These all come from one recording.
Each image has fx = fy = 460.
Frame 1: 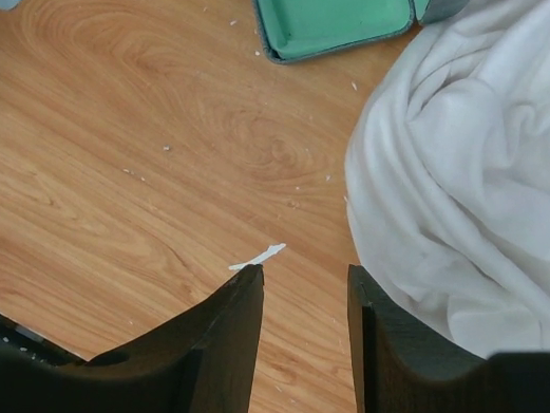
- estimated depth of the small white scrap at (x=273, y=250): 24 centimeters.
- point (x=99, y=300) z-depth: 27 centimeters.
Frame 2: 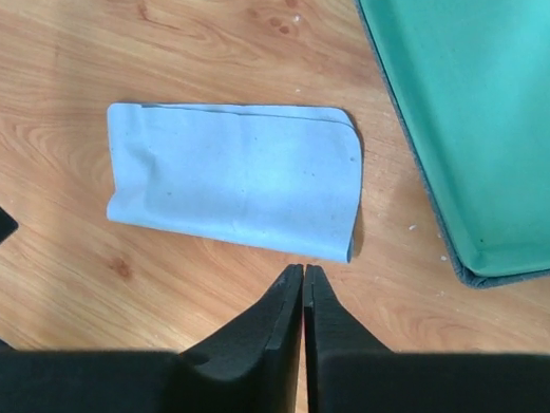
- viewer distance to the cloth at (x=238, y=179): 22 centimeters.
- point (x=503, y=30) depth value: 15 centimeters.
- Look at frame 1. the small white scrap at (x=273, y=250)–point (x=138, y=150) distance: 9 centimeters.
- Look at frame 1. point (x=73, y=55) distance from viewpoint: 24 centimeters.
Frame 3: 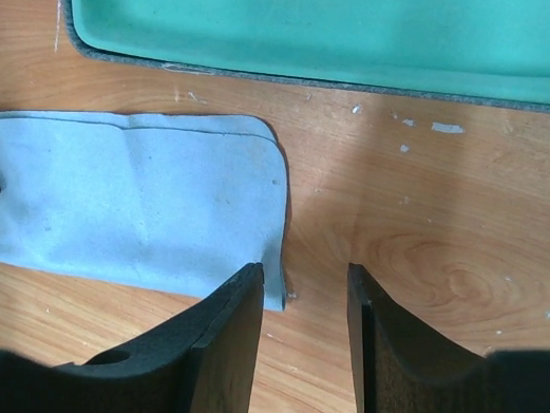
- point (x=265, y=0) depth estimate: 13 centimeters.
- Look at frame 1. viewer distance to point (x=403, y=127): 16 centimeters.
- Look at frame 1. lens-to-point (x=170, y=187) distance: 24 centimeters.
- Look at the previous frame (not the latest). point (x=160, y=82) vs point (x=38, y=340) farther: Point (x=38, y=340).
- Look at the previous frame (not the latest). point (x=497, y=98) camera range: 16 centimeters.
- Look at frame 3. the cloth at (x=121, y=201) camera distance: 18 centimeters.
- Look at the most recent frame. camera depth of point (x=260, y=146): 15 centimeters.
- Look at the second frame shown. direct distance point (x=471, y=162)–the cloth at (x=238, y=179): 11 centimeters.
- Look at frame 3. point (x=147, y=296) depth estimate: 19 centimeters.
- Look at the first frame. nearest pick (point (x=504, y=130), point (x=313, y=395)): Point (x=504, y=130).
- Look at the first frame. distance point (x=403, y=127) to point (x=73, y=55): 17 centimeters.
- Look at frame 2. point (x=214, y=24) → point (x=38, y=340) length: 26 centimeters.
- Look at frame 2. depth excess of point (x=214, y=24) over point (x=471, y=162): 4 centimeters.
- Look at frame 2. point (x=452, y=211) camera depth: 16 centimeters.
